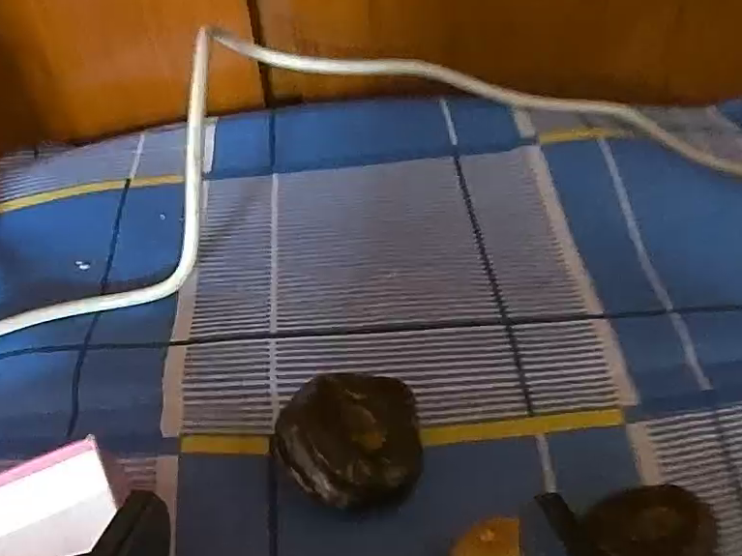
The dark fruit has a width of 47 mm.
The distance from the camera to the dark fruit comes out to 178 mm.
